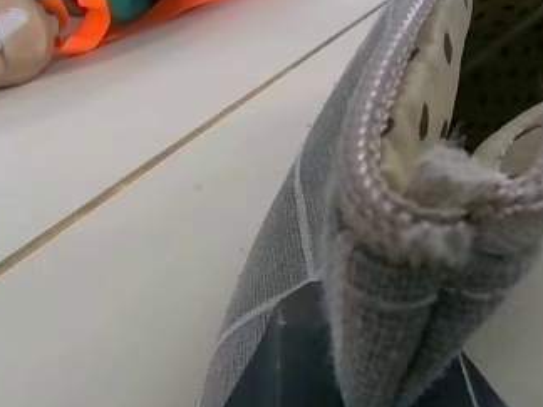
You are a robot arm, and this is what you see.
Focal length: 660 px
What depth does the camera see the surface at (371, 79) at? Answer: Approximately 6.8 cm.
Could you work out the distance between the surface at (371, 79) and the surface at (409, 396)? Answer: Approximately 3.2 cm.
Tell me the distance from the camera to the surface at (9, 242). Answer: Approximately 27.2 cm.
